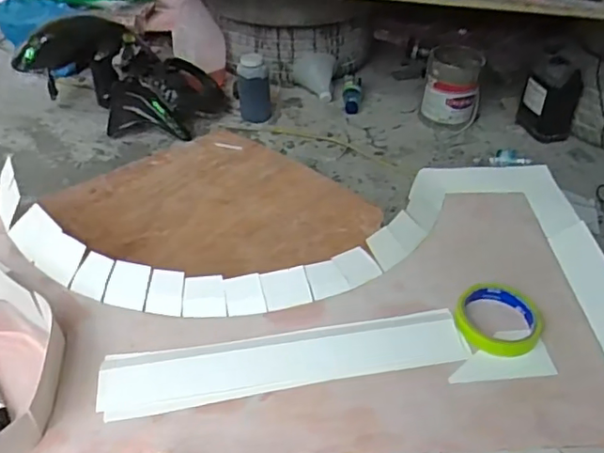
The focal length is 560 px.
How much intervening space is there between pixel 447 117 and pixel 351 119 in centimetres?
30.0

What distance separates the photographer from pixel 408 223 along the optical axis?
72.7cm

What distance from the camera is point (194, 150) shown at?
1.129m

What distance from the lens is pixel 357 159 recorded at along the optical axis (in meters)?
1.588

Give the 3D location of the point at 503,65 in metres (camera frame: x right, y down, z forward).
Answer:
(0.654, -0.524, 1.791)

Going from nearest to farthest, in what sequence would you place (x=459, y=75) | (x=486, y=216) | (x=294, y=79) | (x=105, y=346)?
1. (x=105, y=346)
2. (x=486, y=216)
3. (x=459, y=75)
4. (x=294, y=79)

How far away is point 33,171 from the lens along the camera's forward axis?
1526 mm

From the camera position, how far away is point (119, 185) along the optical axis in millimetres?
1053

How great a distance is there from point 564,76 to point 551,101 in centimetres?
8.1

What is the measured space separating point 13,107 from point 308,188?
122.8cm

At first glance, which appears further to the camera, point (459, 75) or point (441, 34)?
point (441, 34)

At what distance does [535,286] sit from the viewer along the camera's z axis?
0.651 metres

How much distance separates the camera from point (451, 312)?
0.621 meters

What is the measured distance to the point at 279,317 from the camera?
0.620 m

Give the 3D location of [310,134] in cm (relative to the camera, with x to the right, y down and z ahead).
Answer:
(2.6, -27.4, 167.9)

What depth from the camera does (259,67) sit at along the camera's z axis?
64.77 inches

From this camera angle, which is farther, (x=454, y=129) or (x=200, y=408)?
(x=454, y=129)

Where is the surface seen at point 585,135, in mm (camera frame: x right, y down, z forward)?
(838, -268, 1613)

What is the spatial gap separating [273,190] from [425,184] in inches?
12.30

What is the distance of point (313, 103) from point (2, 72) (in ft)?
3.499

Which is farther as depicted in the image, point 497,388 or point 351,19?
point 351,19

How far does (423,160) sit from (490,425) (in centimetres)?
111.8

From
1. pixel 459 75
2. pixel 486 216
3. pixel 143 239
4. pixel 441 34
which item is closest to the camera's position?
pixel 486 216
